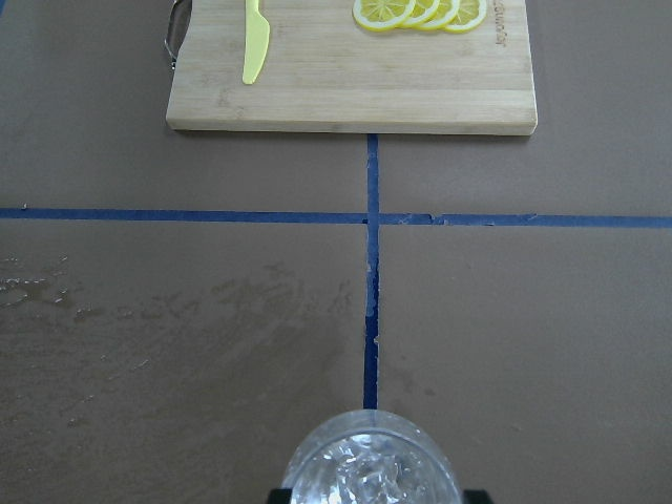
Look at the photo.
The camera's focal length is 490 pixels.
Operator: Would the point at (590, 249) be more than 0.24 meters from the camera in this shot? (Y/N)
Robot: Y
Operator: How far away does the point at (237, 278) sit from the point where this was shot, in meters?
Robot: 0.402 meters
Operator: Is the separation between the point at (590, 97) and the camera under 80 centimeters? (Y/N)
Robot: Y
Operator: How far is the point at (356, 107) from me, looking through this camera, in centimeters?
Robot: 43.3 centimeters
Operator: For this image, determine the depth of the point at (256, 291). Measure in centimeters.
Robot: 39.8 centimeters
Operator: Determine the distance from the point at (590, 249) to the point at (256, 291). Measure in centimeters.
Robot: 27.5 centimeters
